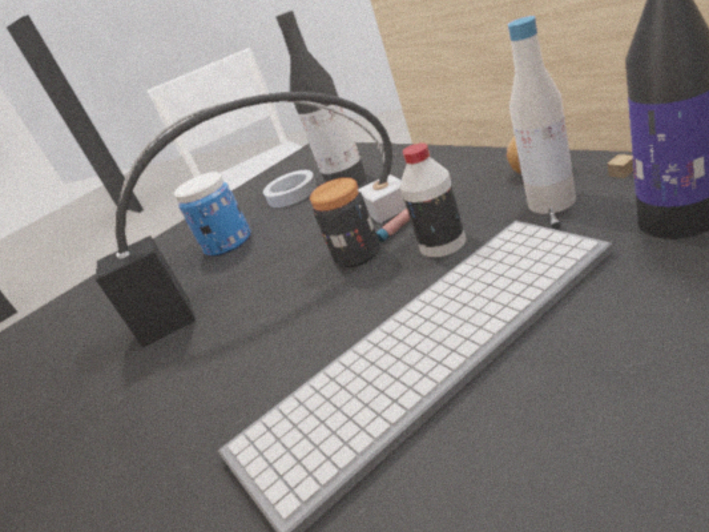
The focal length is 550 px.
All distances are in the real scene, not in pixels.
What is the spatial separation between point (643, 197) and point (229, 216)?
1.982 ft

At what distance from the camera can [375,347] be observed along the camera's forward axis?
0.560 m

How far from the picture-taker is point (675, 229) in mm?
565

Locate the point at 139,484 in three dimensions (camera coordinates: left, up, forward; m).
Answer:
(0.207, -0.210, 0.535)

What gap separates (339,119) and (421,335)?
1.632 ft

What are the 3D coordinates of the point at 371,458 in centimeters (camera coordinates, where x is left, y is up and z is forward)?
(-1.4, -15.7, 45.1)

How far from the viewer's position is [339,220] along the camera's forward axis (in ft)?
2.305

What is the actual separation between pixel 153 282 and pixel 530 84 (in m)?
0.525

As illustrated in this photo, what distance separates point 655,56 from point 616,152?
30.4 centimetres

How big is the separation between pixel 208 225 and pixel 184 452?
42.6 cm

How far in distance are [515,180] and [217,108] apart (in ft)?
1.408

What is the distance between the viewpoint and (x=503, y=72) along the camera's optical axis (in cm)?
120.3

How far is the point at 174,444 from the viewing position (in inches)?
22.26

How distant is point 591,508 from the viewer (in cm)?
36.9

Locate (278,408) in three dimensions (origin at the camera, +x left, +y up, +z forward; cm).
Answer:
(7.3, -13.9, 53.7)

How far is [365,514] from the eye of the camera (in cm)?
42.5

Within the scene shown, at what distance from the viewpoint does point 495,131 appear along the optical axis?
131.1 cm

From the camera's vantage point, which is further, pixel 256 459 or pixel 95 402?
pixel 95 402

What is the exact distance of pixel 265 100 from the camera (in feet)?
2.380
